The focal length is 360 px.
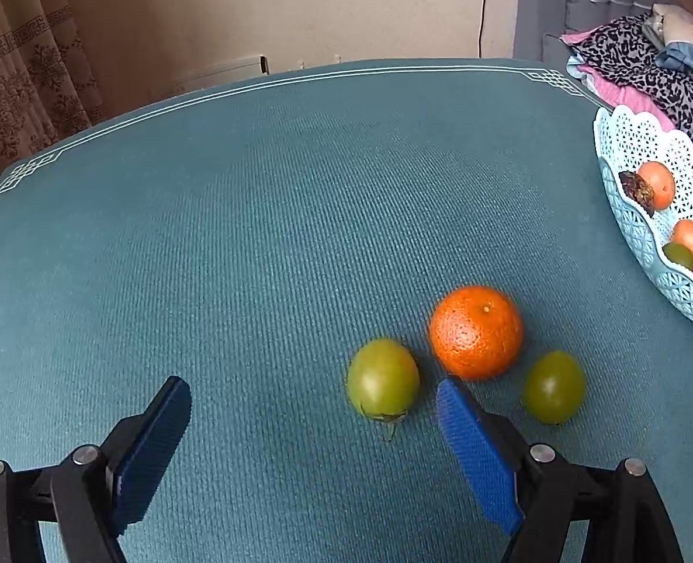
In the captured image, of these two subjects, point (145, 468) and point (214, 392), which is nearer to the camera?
point (145, 468)

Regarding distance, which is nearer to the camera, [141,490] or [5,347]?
[141,490]

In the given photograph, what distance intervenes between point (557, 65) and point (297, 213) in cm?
157.9

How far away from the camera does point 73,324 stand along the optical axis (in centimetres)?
15.6

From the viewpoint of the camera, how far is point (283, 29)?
1014 millimetres

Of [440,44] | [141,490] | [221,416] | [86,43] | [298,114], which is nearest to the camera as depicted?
[141,490]

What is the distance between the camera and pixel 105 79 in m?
0.893

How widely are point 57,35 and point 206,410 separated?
122.5 centimetres

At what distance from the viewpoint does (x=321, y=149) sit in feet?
0.808

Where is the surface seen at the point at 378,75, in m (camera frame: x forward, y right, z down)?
(0.337, 0.038, -0.218)

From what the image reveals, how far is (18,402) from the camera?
125 mm

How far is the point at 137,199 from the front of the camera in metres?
0.216

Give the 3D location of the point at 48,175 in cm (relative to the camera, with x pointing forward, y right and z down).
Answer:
(24.8, -28.4, -10.6)

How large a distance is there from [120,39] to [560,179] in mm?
1291

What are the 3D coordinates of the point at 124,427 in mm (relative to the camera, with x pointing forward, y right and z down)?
(75, -57, 38)

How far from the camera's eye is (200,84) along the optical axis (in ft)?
3.504

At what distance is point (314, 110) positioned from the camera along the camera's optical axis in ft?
0.932

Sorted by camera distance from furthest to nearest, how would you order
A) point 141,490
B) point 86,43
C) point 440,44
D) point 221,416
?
1. point 440,44
2. point 86,43
3. point 221,416
4. point 141,490

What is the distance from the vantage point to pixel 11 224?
204 millimetres

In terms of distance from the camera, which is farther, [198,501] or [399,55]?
[399,55]

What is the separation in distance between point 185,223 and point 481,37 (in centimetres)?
161.1

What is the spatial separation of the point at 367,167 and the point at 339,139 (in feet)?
0.136

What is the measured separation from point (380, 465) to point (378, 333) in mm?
59
